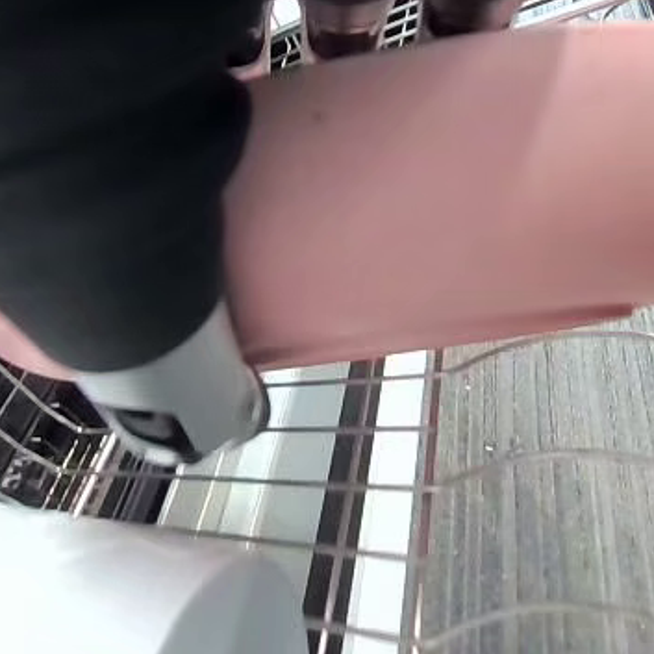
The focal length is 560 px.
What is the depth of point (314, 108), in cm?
8.3
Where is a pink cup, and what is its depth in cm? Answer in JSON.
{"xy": [541, 186], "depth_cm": 7.9}
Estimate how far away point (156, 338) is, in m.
0.070
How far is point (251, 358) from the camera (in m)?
0.090
